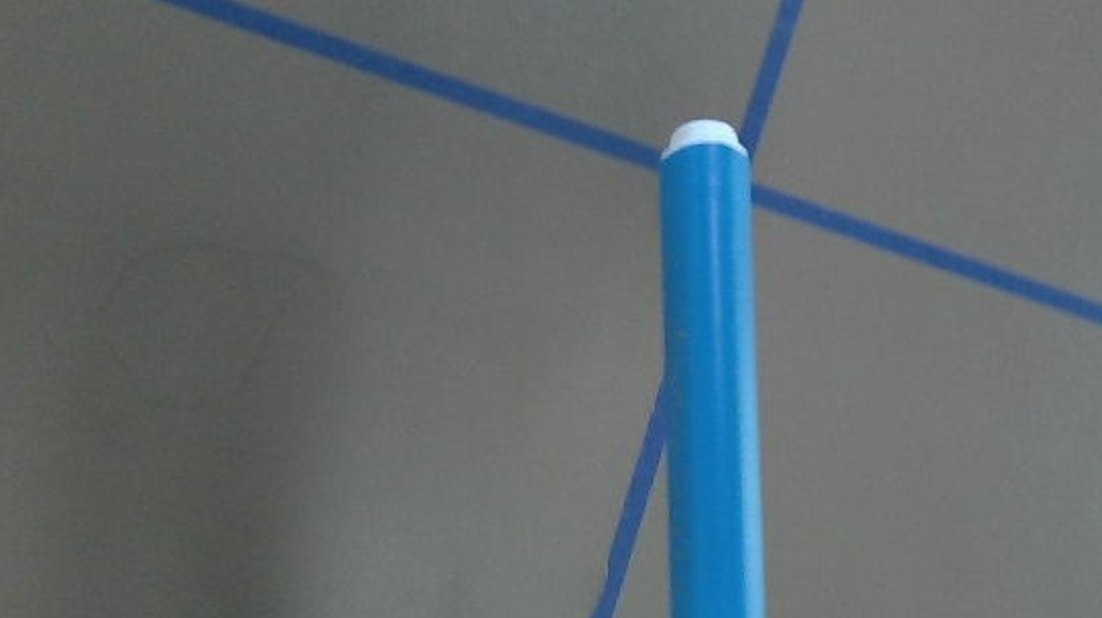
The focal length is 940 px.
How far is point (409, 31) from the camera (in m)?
0.39
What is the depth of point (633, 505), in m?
0.42
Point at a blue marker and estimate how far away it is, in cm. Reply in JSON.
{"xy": [716, 541], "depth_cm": 14.4}
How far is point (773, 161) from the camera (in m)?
0.43
